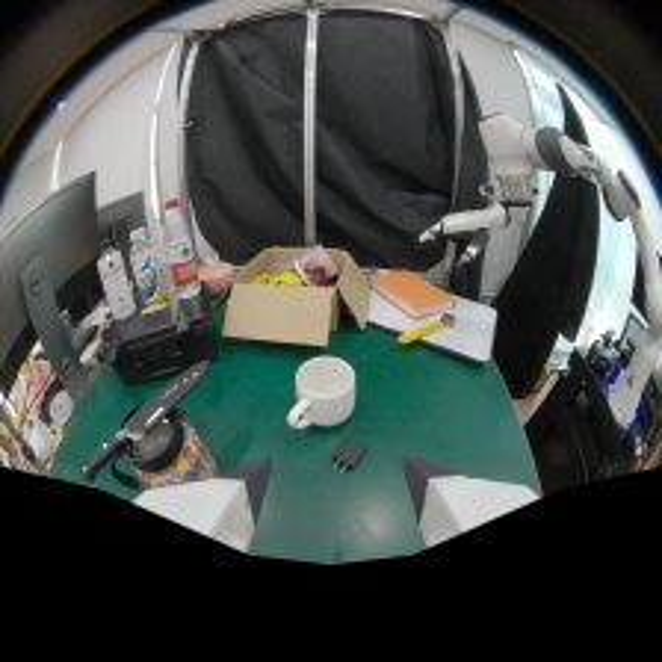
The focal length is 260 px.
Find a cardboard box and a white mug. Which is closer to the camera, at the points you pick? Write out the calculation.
Cardboard box: at (276, 314), depth ≈ 53.1 cm
White mug: at (326, 385), depth ≈ 42.3 cm
Comparison: 42.3 < 53.1
Closer: white mug
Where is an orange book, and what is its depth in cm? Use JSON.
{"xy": [412, 294], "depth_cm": 67.4}
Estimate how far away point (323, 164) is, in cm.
68.6
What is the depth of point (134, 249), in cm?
40.6
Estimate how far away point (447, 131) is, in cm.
59.6
